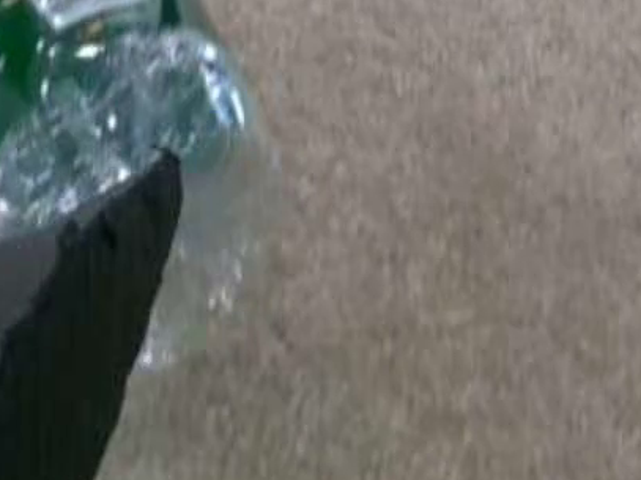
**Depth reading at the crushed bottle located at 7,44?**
Close to 17.8 cm.

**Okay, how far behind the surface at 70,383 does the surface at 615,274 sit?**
Close to 13.6 cm.

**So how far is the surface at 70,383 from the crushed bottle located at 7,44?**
approx 10.2 cm

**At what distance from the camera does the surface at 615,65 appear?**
I'd say 28.3 cm.

